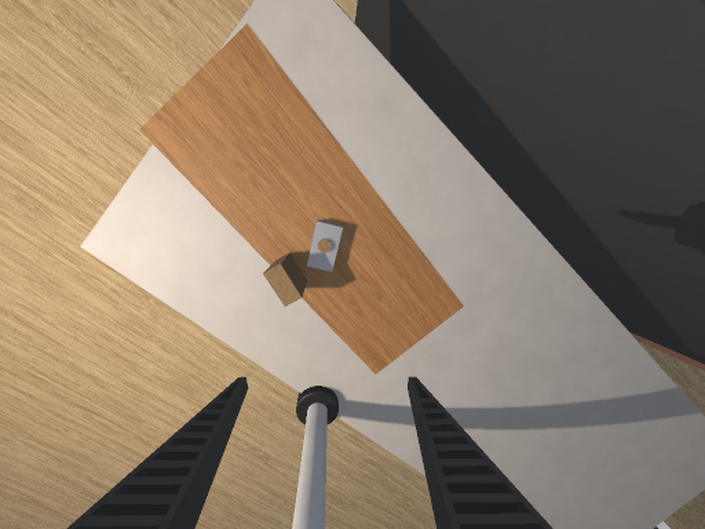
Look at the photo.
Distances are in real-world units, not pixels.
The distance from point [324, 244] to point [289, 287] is 3.8 inches.
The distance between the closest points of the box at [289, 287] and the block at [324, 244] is 0.7 inches.
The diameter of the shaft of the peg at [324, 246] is 0.9 inches.
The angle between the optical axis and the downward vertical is 14°.
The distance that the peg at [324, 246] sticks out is 0.3 inches.
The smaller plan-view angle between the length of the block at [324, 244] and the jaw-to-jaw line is 76°.
